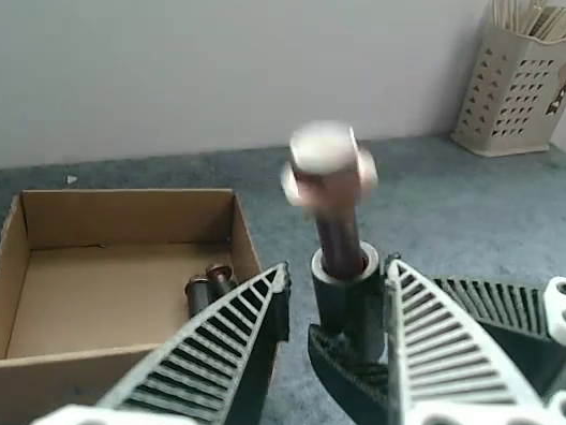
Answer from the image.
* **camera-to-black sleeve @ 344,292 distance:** 124 mm.
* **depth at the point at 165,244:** 393 mm.
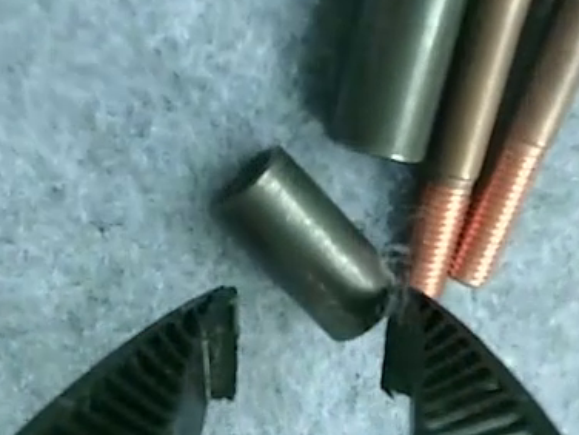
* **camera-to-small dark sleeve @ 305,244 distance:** 121 mm.
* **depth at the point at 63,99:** 126 mm.
